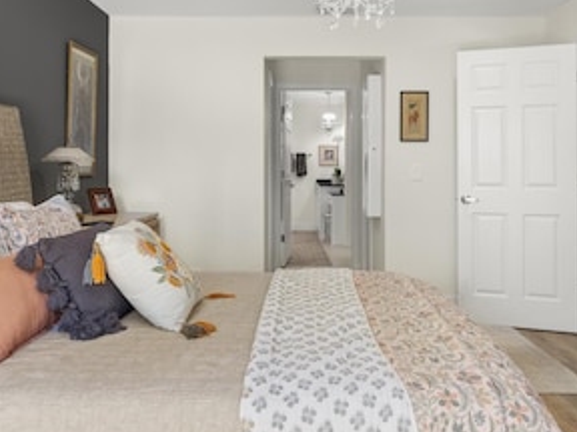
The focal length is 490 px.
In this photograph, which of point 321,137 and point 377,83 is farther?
point 321,137

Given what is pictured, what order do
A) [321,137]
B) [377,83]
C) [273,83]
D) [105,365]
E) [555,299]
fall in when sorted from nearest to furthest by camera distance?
[105,365] → [555,299] → [377,83] → [273,83] → [321,137]

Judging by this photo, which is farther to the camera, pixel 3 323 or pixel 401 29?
pixel 401 29

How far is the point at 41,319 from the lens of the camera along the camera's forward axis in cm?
150

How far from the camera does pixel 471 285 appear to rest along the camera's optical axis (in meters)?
3.80

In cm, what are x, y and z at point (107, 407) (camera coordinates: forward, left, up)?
(111, 39, -41)

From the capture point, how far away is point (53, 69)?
3.09 m

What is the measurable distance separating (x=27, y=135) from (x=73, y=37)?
923 millimetres

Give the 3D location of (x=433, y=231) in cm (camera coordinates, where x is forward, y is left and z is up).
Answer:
(408, -123, -11)

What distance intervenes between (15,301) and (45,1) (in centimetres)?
234

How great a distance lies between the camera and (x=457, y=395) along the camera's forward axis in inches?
43.2

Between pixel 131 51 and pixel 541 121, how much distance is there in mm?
3295

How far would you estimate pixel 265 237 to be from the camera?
4.22 m

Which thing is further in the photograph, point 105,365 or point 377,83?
point 377,83

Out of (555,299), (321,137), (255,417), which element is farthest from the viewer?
(321,137)

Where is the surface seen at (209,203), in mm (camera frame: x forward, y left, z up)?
(4152, 663, 131)

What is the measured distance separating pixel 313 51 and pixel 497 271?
89.5 inches

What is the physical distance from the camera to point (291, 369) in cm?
121

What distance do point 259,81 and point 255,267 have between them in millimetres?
1562

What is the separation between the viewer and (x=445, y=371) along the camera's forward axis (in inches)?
46.9

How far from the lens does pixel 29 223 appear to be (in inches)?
74.1

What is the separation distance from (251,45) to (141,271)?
114 inches

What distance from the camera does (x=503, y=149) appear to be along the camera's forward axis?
3.62 metres
